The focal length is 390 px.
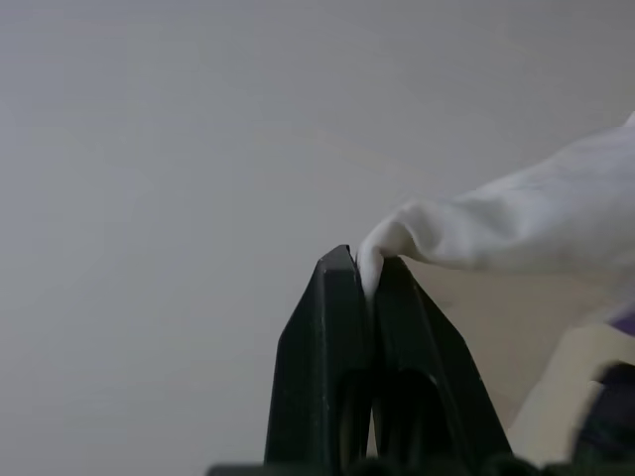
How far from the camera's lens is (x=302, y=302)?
7.3cm

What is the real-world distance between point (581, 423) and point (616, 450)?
31mm

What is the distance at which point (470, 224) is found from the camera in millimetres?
88

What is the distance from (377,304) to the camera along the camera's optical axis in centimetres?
6.9

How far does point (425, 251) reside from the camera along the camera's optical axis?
3.20 inches

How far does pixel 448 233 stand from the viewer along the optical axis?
0.277 ft

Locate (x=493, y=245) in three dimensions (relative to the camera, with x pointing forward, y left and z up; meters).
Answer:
(0.086, -0.041, -0.001)

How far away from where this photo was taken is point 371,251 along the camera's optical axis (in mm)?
78

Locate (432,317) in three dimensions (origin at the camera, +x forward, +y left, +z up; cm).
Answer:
(6.8, -2.1, -1.4)

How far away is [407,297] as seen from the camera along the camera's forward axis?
69 mm

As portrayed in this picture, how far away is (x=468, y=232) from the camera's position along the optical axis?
0.283 feet

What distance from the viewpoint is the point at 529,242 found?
0.294ft

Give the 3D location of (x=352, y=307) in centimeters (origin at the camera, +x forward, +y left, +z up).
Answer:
(6.7, -0.7, -1.2)
